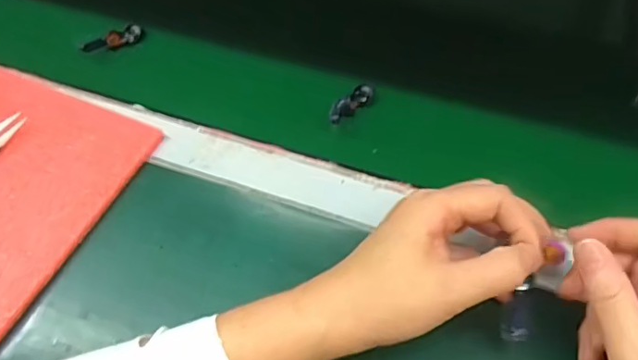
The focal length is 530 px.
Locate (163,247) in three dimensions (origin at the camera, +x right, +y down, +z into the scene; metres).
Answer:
(-0.100, 0.043, 0.356)

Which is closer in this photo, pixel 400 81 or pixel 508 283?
pixel 508 283

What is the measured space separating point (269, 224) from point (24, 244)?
0.156 m

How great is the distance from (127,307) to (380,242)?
0.170 metres

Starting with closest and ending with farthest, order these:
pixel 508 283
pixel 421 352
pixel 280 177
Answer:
pixel 508 283, pixel 421 352, pixel 280 177

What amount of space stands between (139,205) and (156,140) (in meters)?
0.056

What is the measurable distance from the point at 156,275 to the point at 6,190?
12.9cm

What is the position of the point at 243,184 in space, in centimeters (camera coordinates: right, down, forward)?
(-5.2, 0.3, 37.4)

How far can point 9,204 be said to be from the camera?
375 millimetres

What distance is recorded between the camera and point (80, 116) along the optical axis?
1.374ft

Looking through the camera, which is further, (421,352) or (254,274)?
(254,274)

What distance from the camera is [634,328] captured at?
228 millimetres

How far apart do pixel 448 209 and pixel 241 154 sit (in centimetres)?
17.4

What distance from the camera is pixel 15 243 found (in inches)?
14.08

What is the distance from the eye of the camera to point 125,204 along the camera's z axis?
372mm

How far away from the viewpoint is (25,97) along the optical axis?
0.431 meters

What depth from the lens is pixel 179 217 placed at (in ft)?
1.197

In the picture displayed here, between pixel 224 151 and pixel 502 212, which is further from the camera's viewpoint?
pixel 224 151

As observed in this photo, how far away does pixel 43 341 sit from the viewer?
0.332 m

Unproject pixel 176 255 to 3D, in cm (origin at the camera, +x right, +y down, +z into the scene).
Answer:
(-9.1, 4.8, 35.2)

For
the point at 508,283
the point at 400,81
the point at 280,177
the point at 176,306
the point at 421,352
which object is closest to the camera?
the point at 508,283

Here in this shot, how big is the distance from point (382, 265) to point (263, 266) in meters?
0.104

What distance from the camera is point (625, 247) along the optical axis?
25.5cm
